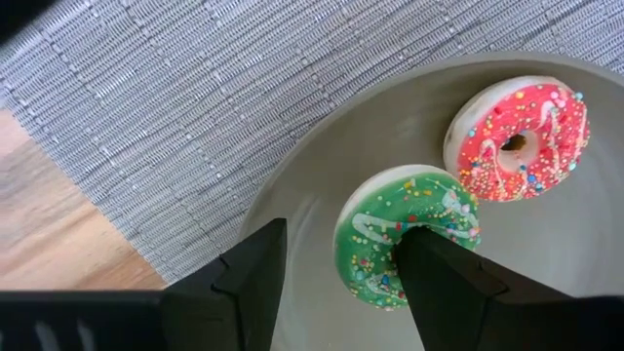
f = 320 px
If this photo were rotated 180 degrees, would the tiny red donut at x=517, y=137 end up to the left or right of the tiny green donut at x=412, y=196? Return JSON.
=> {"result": "left"}
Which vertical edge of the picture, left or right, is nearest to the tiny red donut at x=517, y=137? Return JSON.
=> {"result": "right"}
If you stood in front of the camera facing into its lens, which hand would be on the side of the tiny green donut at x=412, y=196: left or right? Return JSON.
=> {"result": "left"}
